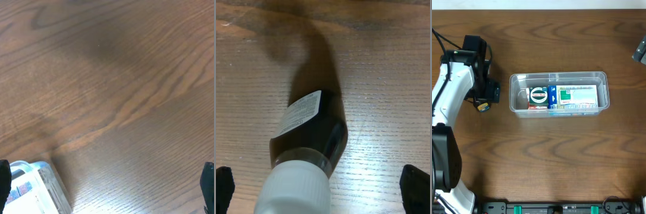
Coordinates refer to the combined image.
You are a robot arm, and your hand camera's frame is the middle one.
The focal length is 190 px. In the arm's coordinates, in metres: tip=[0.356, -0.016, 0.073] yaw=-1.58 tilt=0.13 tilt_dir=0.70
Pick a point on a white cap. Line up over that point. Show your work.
White cap: at (295, 187)
Going straight down, the gripper lands at: (319, 111)
Gap right in the image ≈ -0.002 m
Gap up in the image ≈ 0.013 m, after correcting for the viewing angle (in raw pixels, the point is below the landing spot)
Image right, in the arm's axes = (cos(yaw), sin(yaw)) = (cos(-1.58), sin(-1.58)) = (-0.009, -1.000)
Image up, in the arm's axes = (-sin(yaw), cos(yaw)) = (1.000, -0.009)
Move = gap right · image right + gap up · image up = -0.002 · (-0.009, -1.000) + 0.013 · (1.000, -0.009) = (0.013, 0.002) m
Goal = tip + move = (0.356, -0.016) + (0.013, 0.002) = (0.369, -0.014) m
Length of the move = √(0.013² + 0.002²) = 0.013 m
Lined up already (within 0.02 m)? 0.013 < 0.02, so yes
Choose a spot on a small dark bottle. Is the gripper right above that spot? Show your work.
Small dark bottle: at (310, 128)
Going straight down, the gripper lands at: (319, 111)
Gap right in the image ≈ -0.001 m
Gap up in the image ≈ 0.018 m, after correcting for the viewing angle (in raw pixels, the point is below the landing spot)
Image right, in the arm's axes = (cos(yaw), sin(yaw)) = (cos(-1.58), sin(-1.58)) = (-0.009, -1.000)
Image up, in the arm's axes = (-sin(yaw), cos(yaw)) = (1.000, -0.009)
Move = gap right · image right + gap up · image up = -0.001 · (-0.009, -1.000) + 0.018 · (1.000, -0.009) = (0.018, 0.001) m
Goal = tip + move = (0.356, -0.016) + (0.018, 0.001) = (0.374, -0.015) m
Length of the move = √(0.018² + 0.001²) = 0.018 m
Lined up (within 0.02 m)? 0.018 < 0.02, so yes
